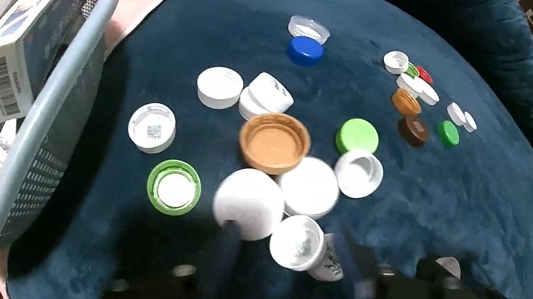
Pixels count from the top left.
> Between the green cap at pixel (356, 133) and the large white cap at pixel (249, 199), which is further from where the shot was taken? Reply in plain English.
Ranking the large white cap at pixel (249, 199) and the green cap at pixel (356, 133) by depth, the farther comes out as the green cap.
> How wide is the large white cap at pixel (249, 199) from the gripper's point of view? In cm, please. Reply in plain English.
The estimated width of the large white cap at pixel (249, 199) is 3.5 centimetres.
> If you measured straight from the green cap at pixel (356, 133) to the large white cap at pixel (249, 199) with a ruler, what would you get? In cm, please. Reply in plain English.
The green cap at pixel (356, 133) and the large white cap at pixel (249, 199) sit about 8.5 centimetres from each other.
